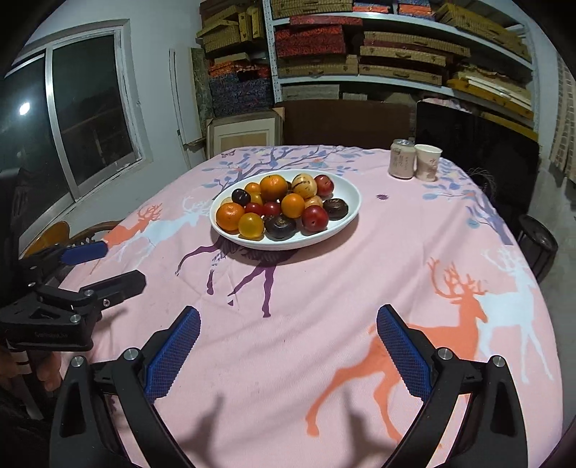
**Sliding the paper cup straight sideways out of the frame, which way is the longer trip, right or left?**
Left.

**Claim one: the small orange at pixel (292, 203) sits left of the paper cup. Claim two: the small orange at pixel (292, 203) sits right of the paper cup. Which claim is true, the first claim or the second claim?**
The first claim.

